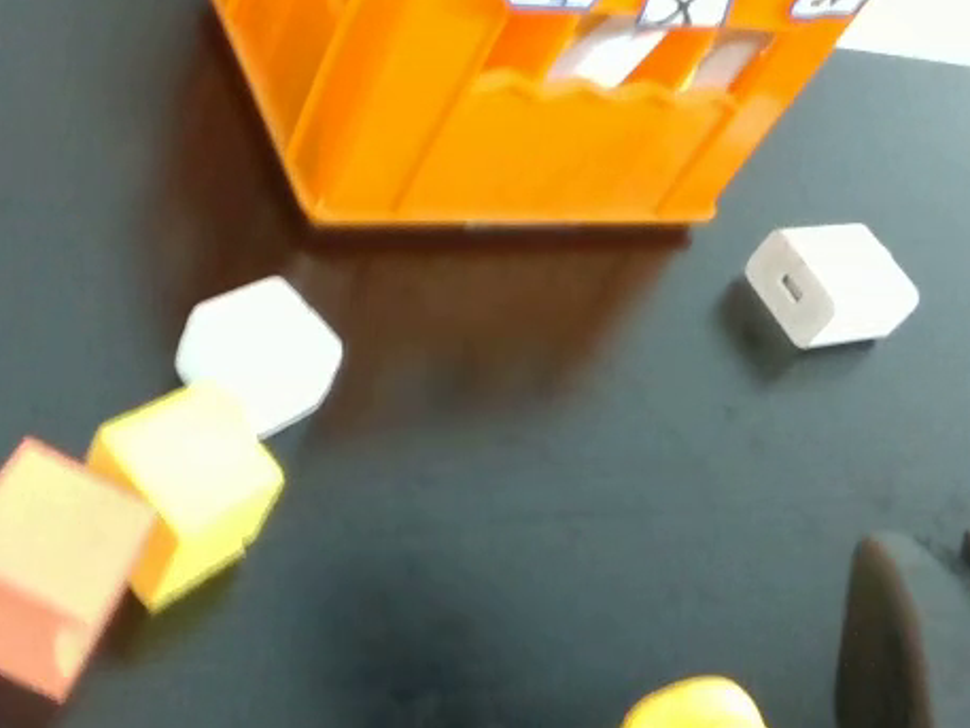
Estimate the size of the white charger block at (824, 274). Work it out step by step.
Real span ≈ 5.9 cm
Edge pixels: (789, 228), (872, 338)
Apparent span = √((872 - 789)² + (338 - 228)²) = 138 px
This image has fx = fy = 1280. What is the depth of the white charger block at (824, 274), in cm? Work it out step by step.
Depth = focal length · real span / apparent span = 1280 · 5.9 / 138 = 54.7 cm
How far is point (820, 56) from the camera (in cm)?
51.6
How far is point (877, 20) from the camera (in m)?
0.797
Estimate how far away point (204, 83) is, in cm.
51.3
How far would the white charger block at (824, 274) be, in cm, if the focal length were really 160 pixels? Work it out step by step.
Depth = focal length · real span / apparent span = 160 · 5.9 / 138 = 6.8 cm
